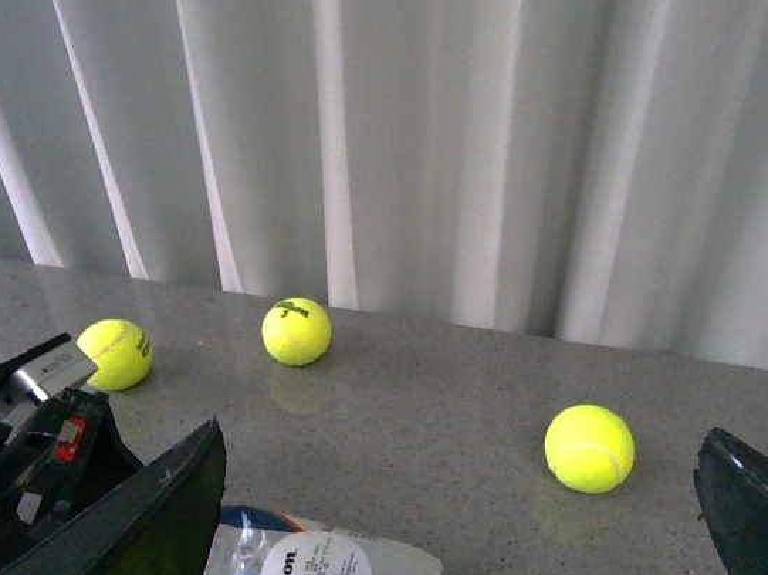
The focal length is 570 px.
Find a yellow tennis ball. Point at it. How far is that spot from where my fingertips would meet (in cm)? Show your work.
Where the fingertips would meet: at (449, 440), depth ≈ 10.0 cm
Yellow tennis ball: at (118, 348), depth ≈ 52.4 cm
Ahead = object depth - fingertip depth = 52.4 - 10.0 = 42.4 cm
Right of the fingertips ≈ -27.5 cm
Down from the fingertips ≈ 1.0 cm
Distance = sqrt(ahead^2 + right^2 + down^2) = sqrt(42.4^2 + (-27.5)^2 + 1.0^2) = 50.5 cm
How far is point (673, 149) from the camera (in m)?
0.523
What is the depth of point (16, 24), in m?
0.603
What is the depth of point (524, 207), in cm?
58.2
